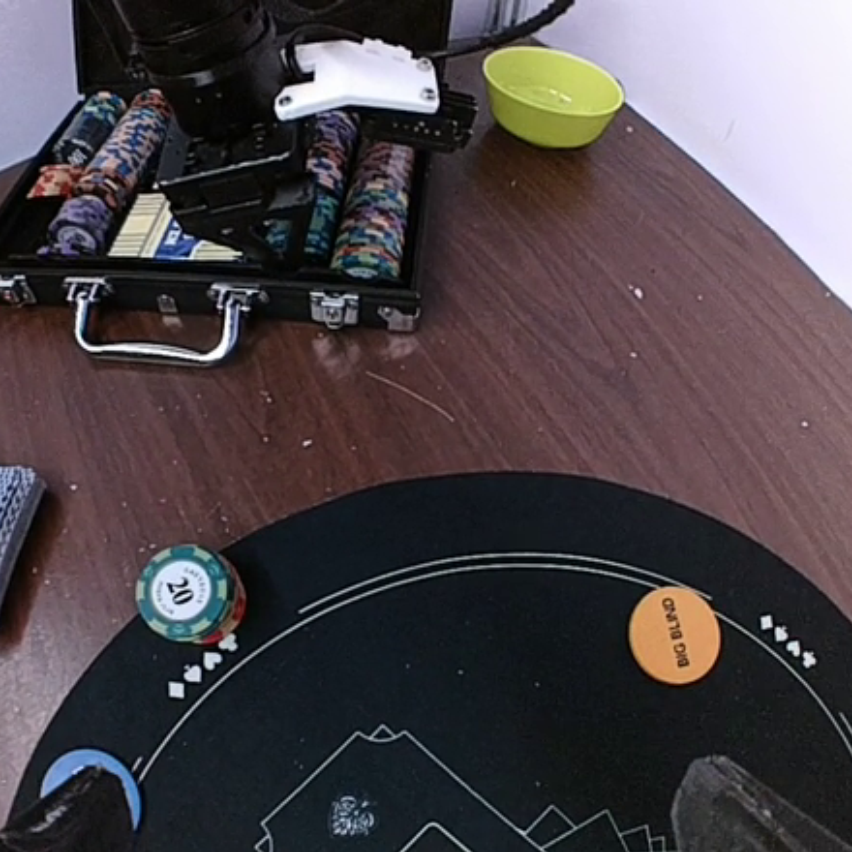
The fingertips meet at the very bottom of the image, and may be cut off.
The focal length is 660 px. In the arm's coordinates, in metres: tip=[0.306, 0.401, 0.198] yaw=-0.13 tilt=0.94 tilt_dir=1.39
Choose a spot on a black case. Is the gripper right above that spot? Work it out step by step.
Black case: at (4, 272)
Spot straight below the gripper: (379, 810)
Error right in the image ~ -0.231 m
Error up in the image ~ 0.278 m
Image right, in the arm's axes = (cos(yaw), sin(yaw)) = (cos(-0.13), sin(-0.13)) = (0.992, -0.130)
Image up, in the arm's axes = (-sin(yaw), cos(yaw)) = (0.130, 0.992)
Move = error right * image right + error up * image up = -0.231 * (0.992, -0.130) + 0.278 * (0.130, 0.992) = (-0.193, 0.306) m
Goal = tip + move = (0.306, 0.401) + (-0.193, 0.306) = (0.113, 0.707) m
Distance to move = sqrt((-0.193)**2 + 0.306**2) = 0.362 m
Lined up (within 0.02 m)? 0.362 >= 0.02, so no
